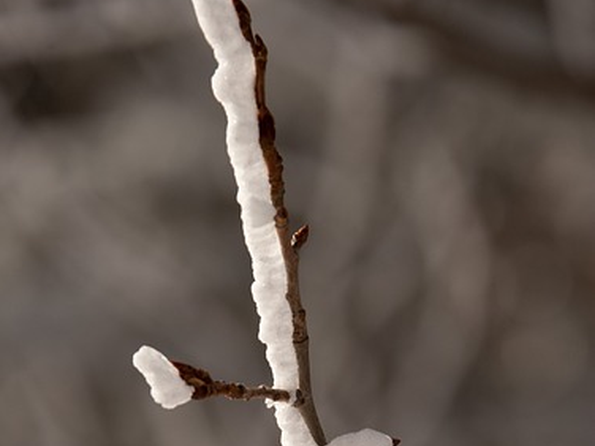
Find the depth of the side branch at (227,388). (in inches) Round it. Answer in JSON.

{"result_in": 14}

